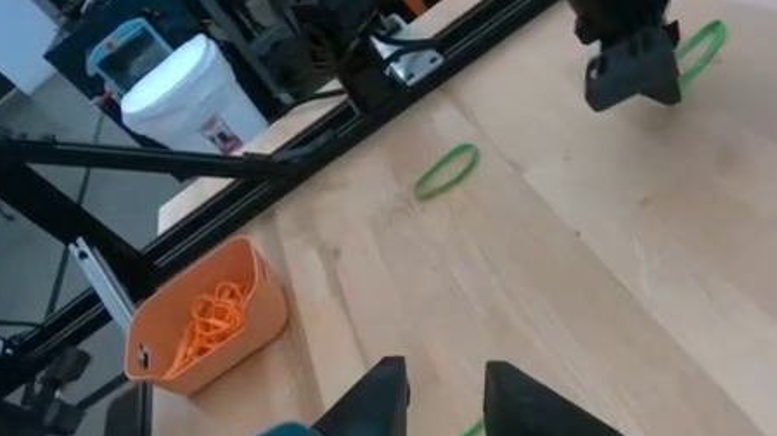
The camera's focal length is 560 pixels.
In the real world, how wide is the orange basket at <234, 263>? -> 16.0 centimetres.
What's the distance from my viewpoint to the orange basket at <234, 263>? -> 54.8 centimetres.
